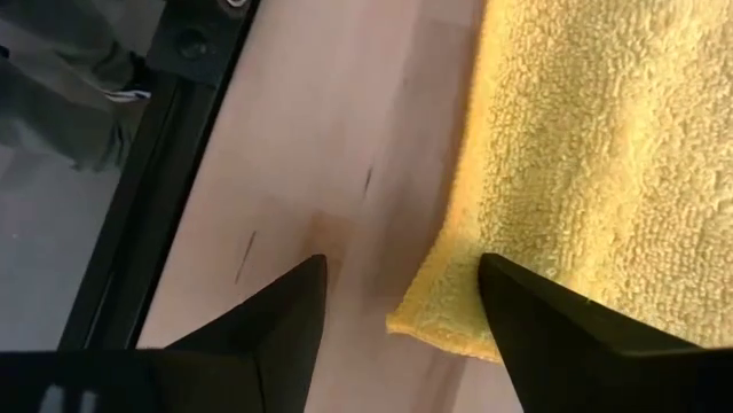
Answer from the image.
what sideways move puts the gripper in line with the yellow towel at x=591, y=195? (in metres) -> 0.050 m to the right
